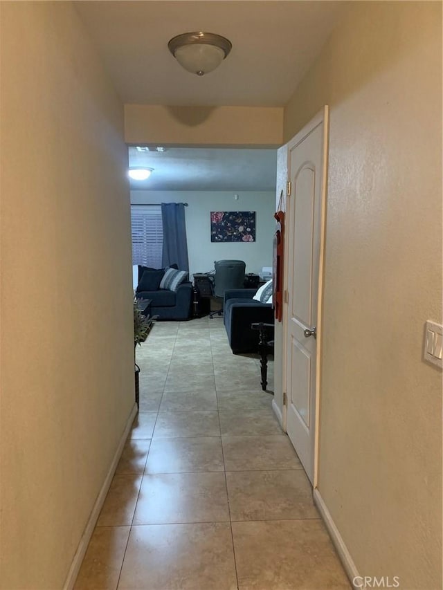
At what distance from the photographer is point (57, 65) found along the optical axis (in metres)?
1.45

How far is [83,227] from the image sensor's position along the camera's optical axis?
1.78 metres

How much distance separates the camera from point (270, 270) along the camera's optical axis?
25.5ft

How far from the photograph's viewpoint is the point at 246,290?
619 centimetres

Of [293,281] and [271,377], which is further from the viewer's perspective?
[271,377]

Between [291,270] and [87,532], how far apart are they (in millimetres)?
1804

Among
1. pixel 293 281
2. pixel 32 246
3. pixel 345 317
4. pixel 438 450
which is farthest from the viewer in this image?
pixel 293 281

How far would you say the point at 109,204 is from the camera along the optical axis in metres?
2.30

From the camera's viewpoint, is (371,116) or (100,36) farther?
(100,36)

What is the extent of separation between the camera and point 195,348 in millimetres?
5191

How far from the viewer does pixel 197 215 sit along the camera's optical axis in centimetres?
781

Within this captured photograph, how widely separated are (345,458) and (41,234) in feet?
4.76

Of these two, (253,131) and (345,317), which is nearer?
(345,317)

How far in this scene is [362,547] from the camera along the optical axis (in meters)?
1.51

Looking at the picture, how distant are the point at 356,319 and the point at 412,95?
0.77 m

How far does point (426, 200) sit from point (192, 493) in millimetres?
1871

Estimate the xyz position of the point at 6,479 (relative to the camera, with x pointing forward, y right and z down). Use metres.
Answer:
(1.05, -0.56, 0.48)

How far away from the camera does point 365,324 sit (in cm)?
147

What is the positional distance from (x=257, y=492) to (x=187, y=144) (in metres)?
2.24

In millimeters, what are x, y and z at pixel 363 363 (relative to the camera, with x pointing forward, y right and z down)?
(1487, 523, 253)

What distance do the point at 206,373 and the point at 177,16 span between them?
3.21 meters

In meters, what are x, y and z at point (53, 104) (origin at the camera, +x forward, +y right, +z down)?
(1.41, -0.59, -0.67)

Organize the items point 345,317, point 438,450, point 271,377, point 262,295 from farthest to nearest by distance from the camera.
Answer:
point 262,295 > point 271,377 > point 345,317 > point 438,450
